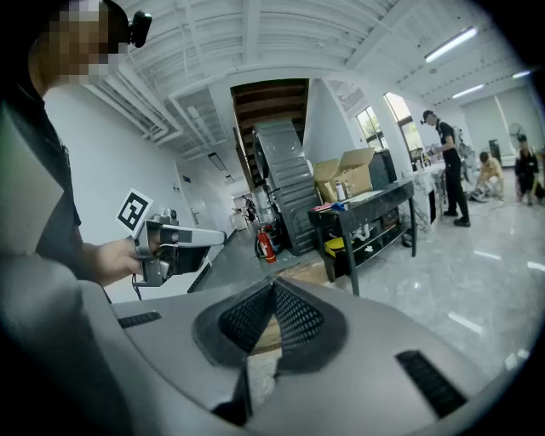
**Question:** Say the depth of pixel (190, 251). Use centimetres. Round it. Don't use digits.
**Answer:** Twenty centimetres.

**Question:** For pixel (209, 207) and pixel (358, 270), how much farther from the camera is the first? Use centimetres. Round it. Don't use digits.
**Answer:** One hundred ninety-eight centimetres.

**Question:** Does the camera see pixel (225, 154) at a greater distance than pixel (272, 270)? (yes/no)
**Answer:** Yes.

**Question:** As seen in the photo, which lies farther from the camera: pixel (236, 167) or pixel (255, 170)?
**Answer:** Pixel (236, 167).

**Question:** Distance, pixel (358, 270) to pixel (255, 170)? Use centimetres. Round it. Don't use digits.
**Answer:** Two hundred seventy-eight centimetres.

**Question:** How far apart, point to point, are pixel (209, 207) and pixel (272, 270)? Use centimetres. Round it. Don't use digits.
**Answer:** Two hundred fifty-nine centimetres.

